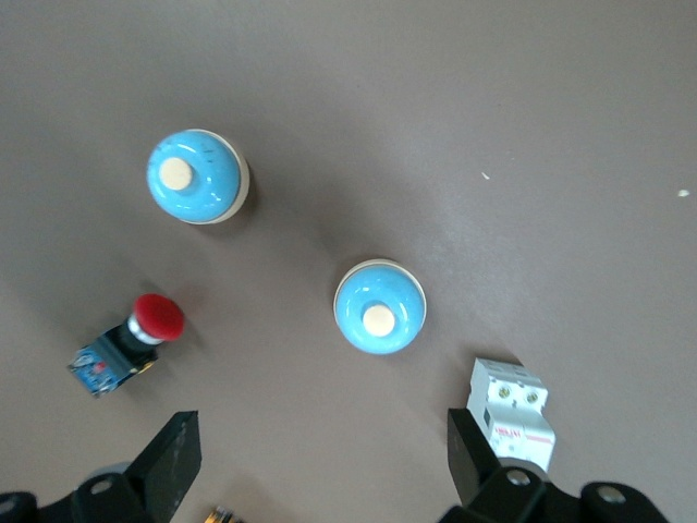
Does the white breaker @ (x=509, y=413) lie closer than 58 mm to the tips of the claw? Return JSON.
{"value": false}

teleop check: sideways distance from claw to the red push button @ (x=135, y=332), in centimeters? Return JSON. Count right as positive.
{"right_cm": -13.4}

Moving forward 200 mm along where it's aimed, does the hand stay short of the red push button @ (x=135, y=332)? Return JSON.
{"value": false}

